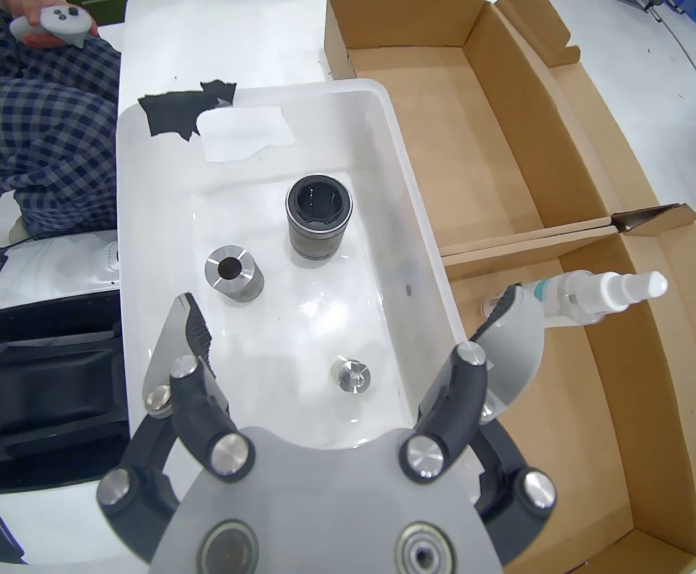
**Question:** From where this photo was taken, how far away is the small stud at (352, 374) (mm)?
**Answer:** Around 195 mm

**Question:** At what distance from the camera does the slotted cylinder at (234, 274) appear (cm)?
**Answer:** Around 21.0 cm

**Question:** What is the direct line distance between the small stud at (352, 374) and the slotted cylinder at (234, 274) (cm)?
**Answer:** Around 12.1 cm

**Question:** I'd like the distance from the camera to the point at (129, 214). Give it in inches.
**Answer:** Around 6.5 in

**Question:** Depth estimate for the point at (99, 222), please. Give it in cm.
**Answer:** Around 48.2 cm

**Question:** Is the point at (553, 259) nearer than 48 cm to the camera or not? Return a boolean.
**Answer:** True

